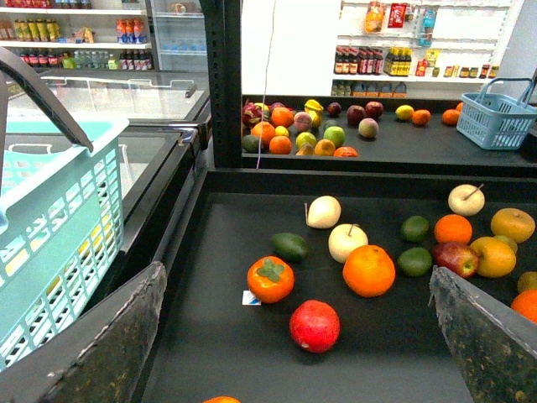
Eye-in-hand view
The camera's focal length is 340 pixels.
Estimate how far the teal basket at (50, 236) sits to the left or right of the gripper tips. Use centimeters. Relative to the jaws, the side-to-side position of the teal basket at (50, 236) is 21 centimeters to the left.
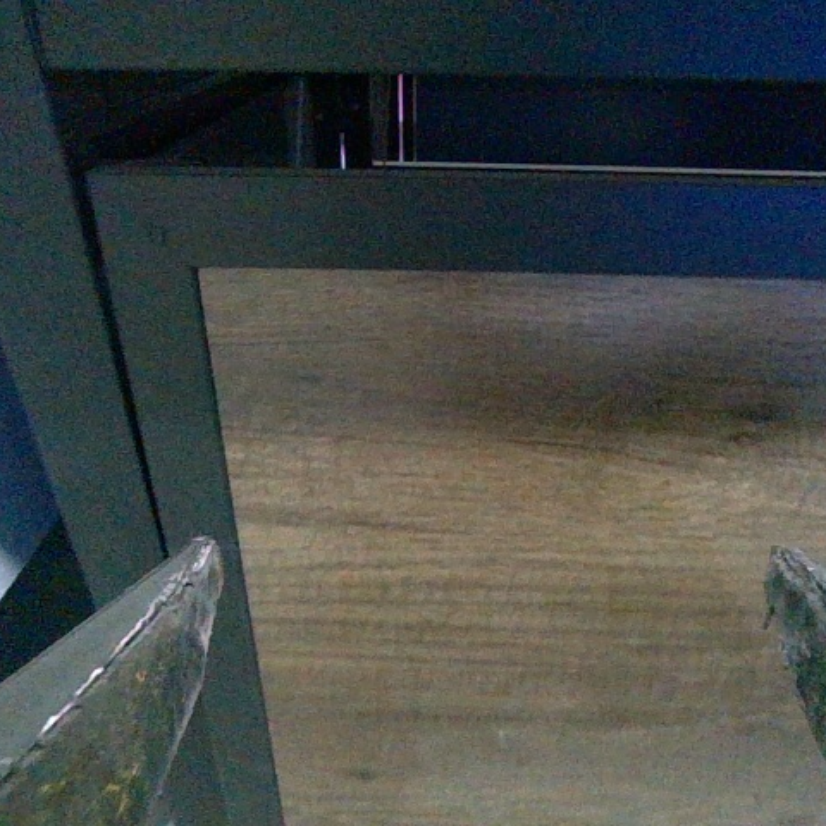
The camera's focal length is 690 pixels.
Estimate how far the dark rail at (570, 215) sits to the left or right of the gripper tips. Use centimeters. Relative to the jaws, the side-to-side position of the dark rail at (570, 215) is 3 centimeters to the right.
